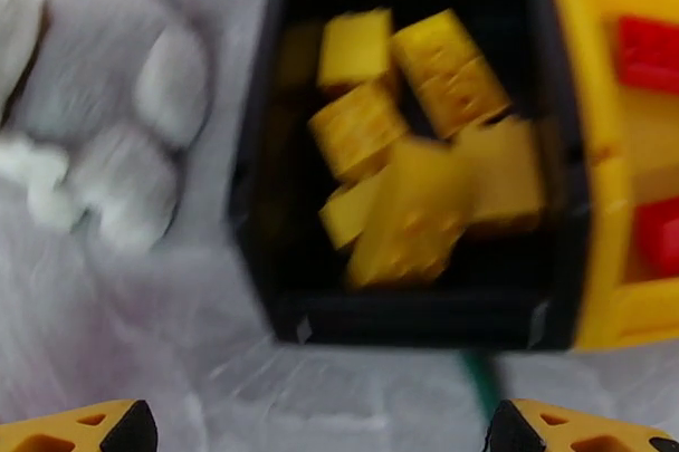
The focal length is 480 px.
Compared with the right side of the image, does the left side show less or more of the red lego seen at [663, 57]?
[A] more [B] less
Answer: B
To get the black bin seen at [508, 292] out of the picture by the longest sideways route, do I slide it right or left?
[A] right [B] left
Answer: B
